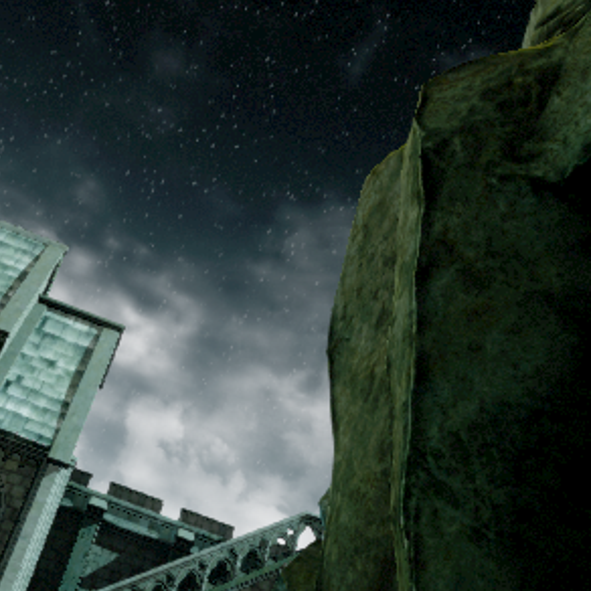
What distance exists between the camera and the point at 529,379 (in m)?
3.46

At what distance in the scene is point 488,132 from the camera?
426 centimetres

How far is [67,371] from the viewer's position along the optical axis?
22.8 meters

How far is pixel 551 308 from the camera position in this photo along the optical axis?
3613 mm

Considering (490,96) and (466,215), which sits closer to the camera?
(466,215)

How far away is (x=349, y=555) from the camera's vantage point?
477 cm

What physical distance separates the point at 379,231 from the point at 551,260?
267 cm

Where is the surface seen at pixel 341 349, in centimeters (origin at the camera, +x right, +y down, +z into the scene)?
(36, 46, 629)

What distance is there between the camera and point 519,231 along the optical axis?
3885mm

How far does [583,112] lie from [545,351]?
4.61 ft

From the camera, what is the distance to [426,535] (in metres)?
3.25

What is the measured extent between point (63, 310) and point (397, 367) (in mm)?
22942

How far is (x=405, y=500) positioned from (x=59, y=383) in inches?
822

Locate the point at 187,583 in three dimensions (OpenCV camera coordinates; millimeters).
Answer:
(-3975, 9813, 23256)

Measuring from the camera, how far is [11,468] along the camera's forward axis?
64.2 ft

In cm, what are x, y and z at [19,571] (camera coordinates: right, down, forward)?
(-793, 774, 1819)

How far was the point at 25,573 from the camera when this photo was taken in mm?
18377

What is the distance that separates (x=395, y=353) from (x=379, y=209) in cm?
263

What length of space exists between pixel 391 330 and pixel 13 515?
18402 mm
